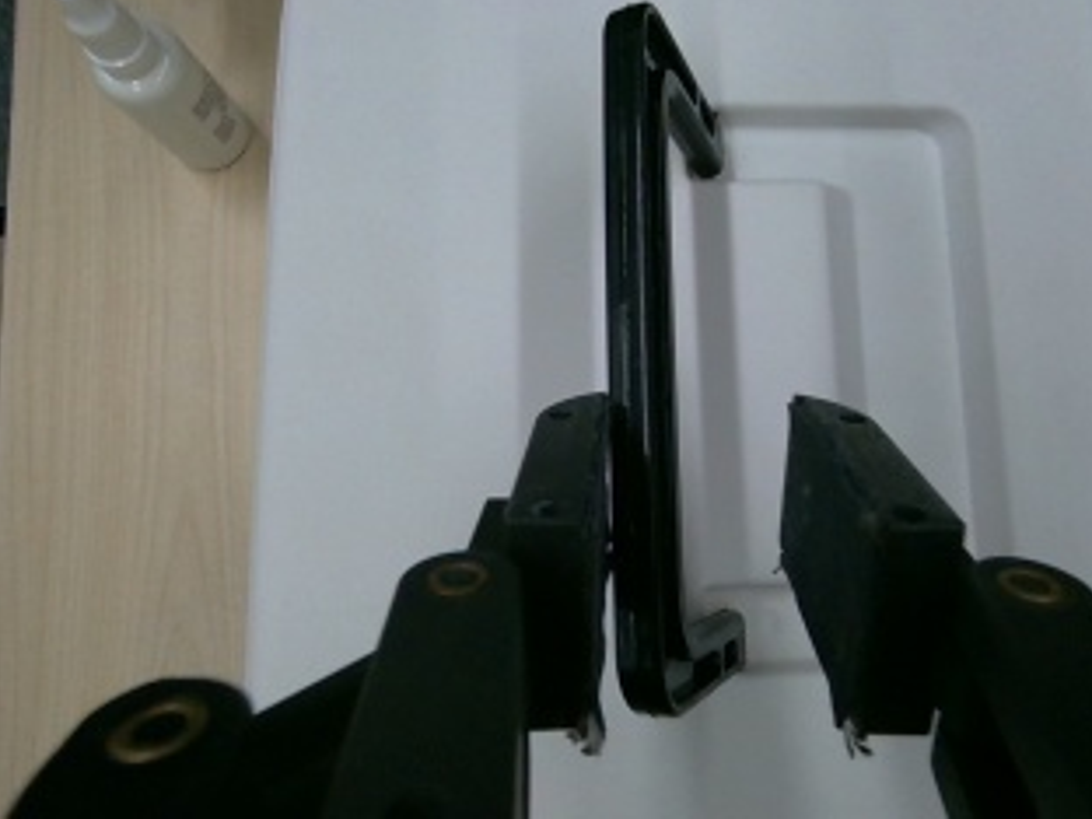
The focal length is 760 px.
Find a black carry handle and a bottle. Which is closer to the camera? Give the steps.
Black carry handle: pixel (680, 656), depth ≈ 9.2 cm
Bottle: pixel (155, 82), depth ≈ 25.3 cm
Comparison: 9.2 < 25.3
Closer to the camera: black carry handle
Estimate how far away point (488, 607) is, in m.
0.063
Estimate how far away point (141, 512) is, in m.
0.279
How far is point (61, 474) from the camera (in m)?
0.280
